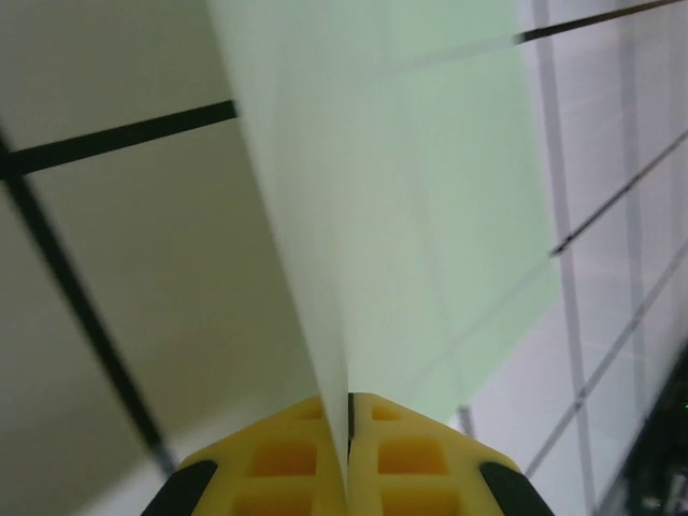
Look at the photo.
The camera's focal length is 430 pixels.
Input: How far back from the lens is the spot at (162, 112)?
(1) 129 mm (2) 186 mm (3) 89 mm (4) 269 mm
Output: (3)
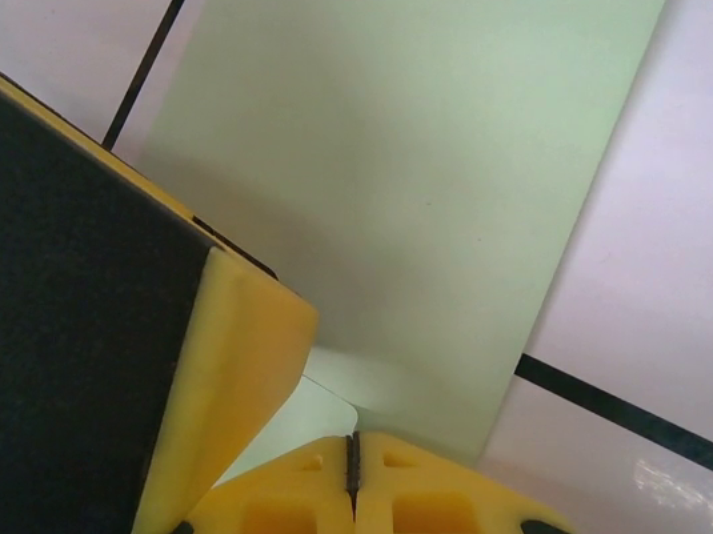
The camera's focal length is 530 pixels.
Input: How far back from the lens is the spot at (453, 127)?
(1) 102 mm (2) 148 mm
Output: (1)
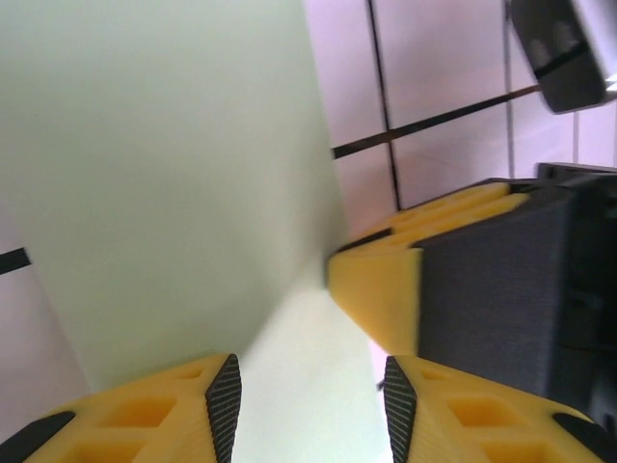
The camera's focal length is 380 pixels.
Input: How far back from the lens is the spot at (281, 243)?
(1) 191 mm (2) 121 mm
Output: (2)
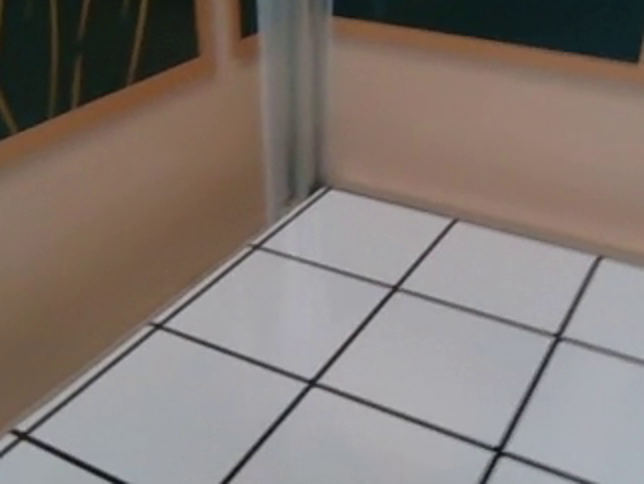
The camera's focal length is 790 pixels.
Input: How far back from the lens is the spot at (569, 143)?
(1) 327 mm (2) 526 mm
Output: (2)
